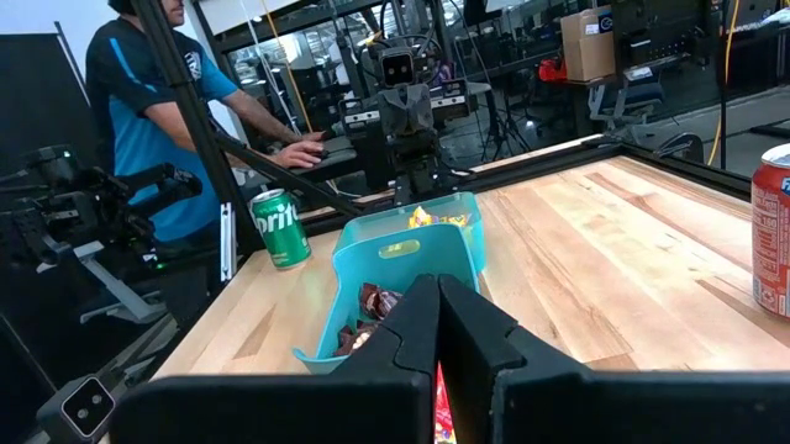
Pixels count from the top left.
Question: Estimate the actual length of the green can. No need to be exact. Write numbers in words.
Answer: thirteen centimetres

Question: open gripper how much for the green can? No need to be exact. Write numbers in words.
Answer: six centimetres

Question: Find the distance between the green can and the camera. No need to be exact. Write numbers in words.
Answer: sixty-two centimetres

